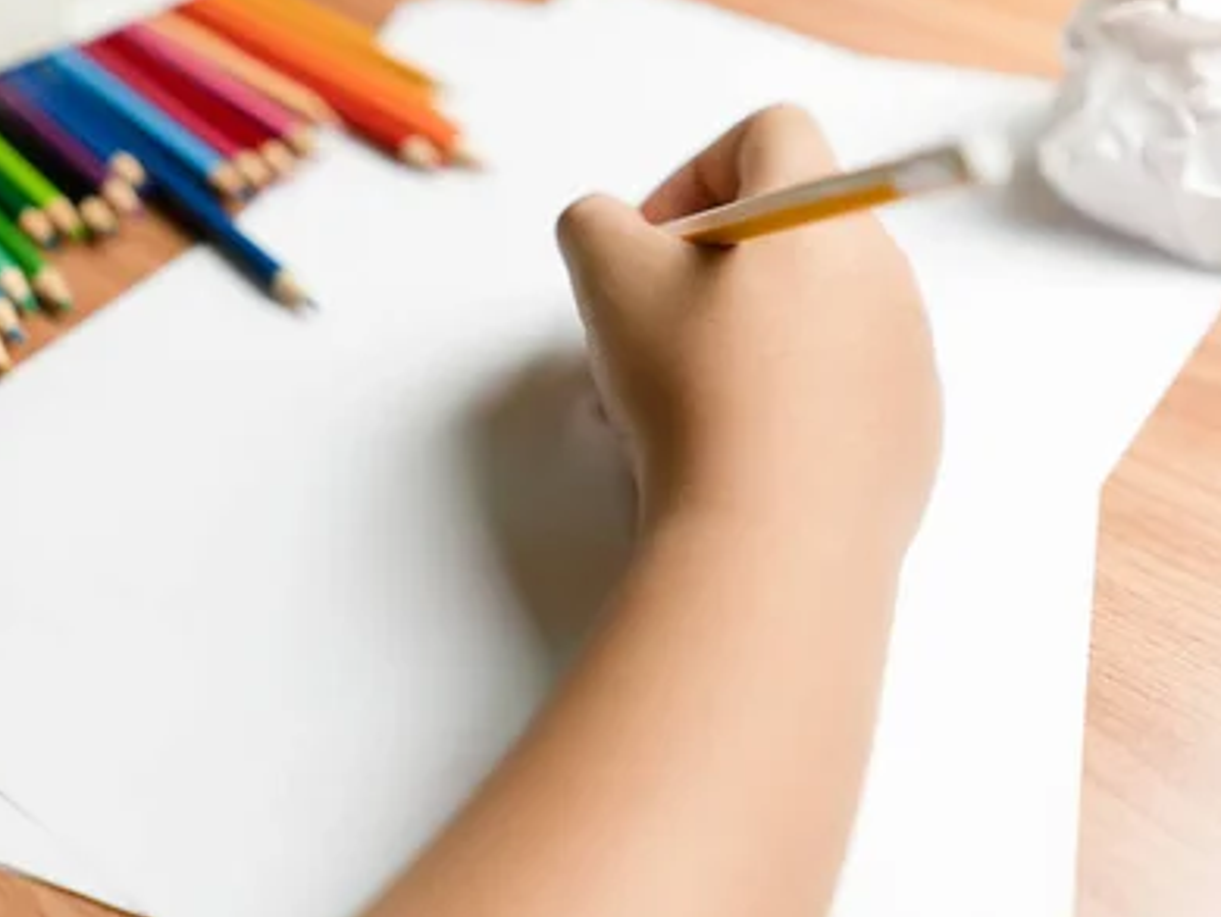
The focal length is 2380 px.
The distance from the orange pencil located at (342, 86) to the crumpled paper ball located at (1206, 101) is 23cm.
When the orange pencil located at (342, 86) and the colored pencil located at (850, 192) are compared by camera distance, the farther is the orange pencil.
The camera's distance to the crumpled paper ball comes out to 59cm.
